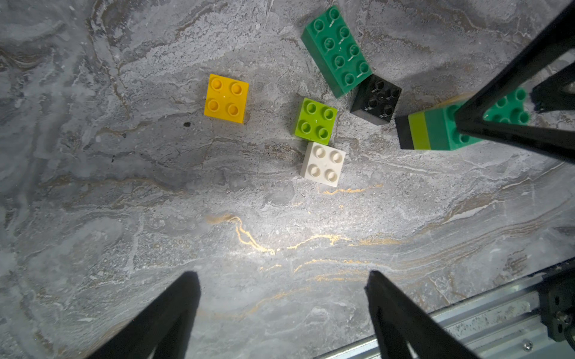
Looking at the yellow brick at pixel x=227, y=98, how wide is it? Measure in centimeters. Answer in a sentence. The yellow brick at pixel x=227, y=98 is approximately 3.2cm in width.
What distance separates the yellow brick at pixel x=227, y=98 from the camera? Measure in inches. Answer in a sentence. Relative to the camera, the yellow brick at pixel x=227, y=98 sits at a depth of 6.5in.
